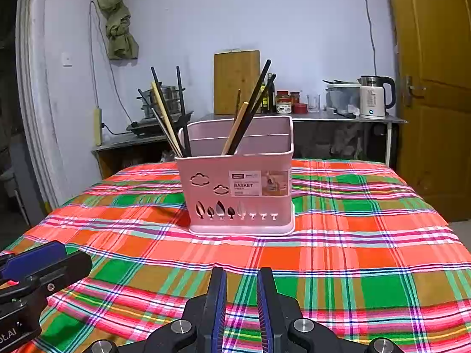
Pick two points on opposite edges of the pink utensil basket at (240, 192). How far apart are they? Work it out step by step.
Physical size: about 13.8 cm
Edges: (180, 177), (290, 175)
Size in pixels = sqrt((290 - 180)^2 + (177 - 175)^2) = 110 px
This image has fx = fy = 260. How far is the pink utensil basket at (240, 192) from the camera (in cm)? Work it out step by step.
Distance from the camera = focal length * physical size / size in pixels = 260 * 13.8 / 110 = 32.6 cm
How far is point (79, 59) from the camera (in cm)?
115.8
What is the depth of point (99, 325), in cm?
21.3
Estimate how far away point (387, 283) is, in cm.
22.3
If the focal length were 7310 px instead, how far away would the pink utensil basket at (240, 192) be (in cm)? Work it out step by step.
Distance from the camera = focal length * physical size / size in pixels = 7310 * 13.8 / 110 = 917.1 cm
